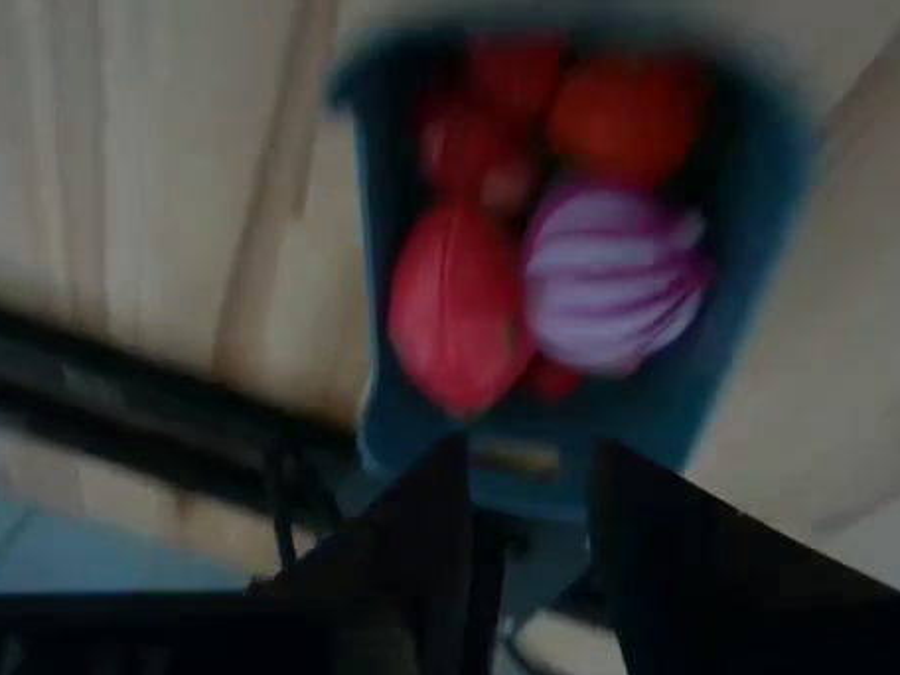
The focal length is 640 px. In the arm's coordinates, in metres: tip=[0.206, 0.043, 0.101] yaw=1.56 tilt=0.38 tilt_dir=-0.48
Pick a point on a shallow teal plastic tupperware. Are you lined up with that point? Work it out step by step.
Shallow teal plastic tupperware: at (409, 66)
Where the gripper would land: (558, 248)
Error right in the picture ≈ -0.045 m
Error up in the picture ≈ 0.038 m
Picture right, in the arm's axes = (cos(yaw), sin(yaw)) = (cos(1.56), sin(1.56)) = (0.011, 1.000)
Picture up, in the arm's axes = (-sin(yaw), cos(yaw)) = (-1.000, 0.011)
Move = error right * picture right + error up * picture up = -0.045 * (0.011, 1.000) + 0.038 * (-1.000, 0.011) = (-0.038, -0.045) m
Goal = tip + move = (0.206, 0.043) + (-0.038, -0.045) = (0.168, -0.002) m
Length of the move = sqrt((-0.038)^2 + (-0.045)^2) = 0.059 m
Lined up (within 0.02 m)? 0.059 >= 0.02, so no
